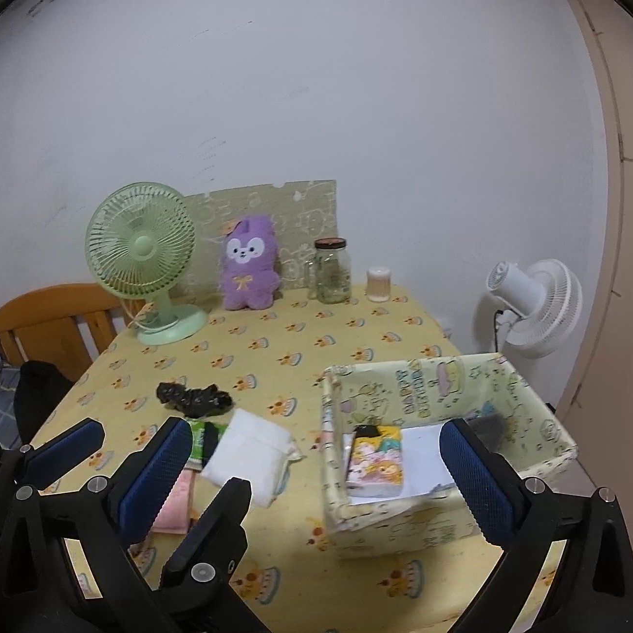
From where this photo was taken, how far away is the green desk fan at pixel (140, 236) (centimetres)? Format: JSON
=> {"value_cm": 43.1}
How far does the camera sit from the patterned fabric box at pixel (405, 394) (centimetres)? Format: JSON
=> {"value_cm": 29.4}
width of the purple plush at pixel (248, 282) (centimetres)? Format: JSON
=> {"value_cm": 11.8}
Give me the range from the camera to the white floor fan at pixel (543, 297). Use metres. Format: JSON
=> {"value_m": 0.619}
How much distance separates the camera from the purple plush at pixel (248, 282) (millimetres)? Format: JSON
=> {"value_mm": 658}
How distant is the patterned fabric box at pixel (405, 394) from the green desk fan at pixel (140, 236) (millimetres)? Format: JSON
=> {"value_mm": 473}
